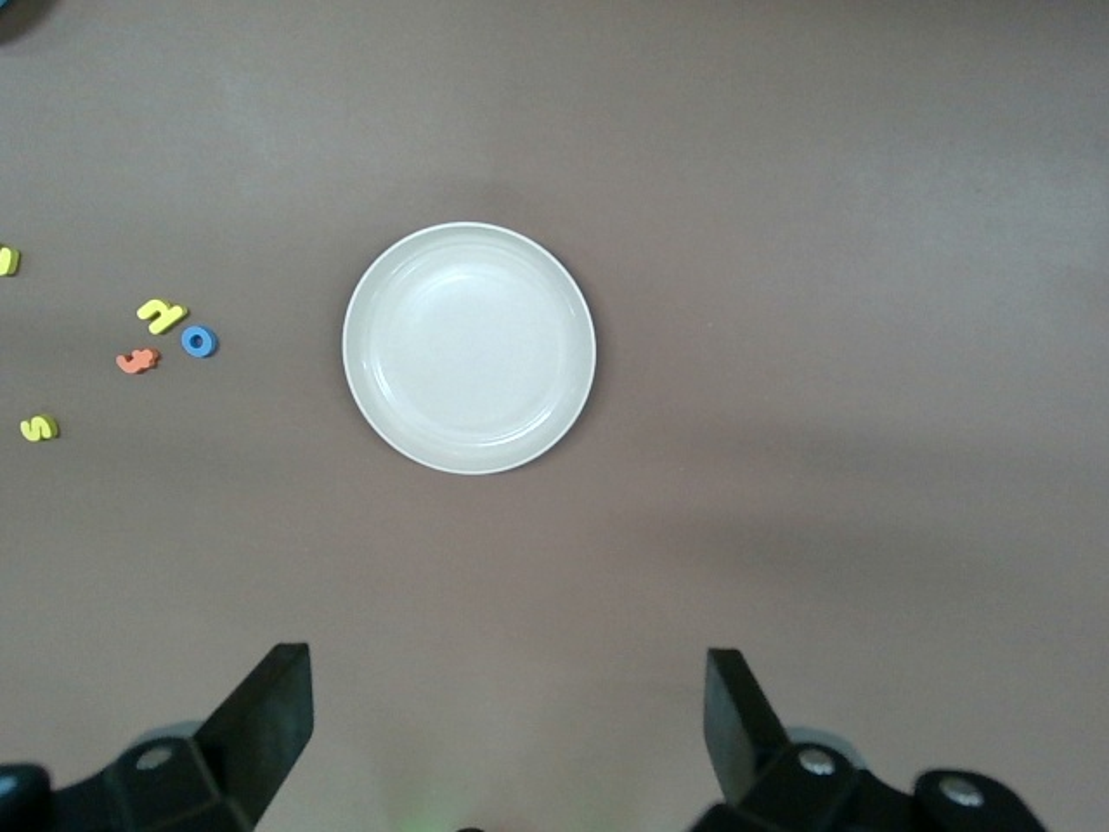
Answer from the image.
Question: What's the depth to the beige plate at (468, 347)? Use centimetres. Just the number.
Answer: 54.6

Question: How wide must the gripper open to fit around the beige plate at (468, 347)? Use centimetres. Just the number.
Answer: 20.1

